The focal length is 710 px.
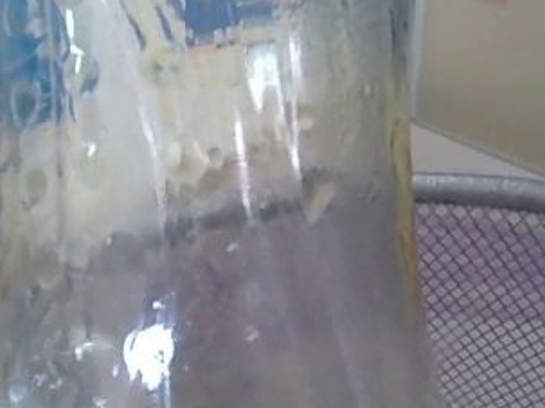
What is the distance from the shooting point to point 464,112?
79.9cm

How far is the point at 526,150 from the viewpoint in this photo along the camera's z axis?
75.9 cm

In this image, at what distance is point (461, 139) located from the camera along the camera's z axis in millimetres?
818

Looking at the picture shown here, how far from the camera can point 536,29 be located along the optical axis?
0.700 m

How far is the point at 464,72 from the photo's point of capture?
0.779 m

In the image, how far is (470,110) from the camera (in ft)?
2.598

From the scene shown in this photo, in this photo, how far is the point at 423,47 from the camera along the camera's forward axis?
806mm
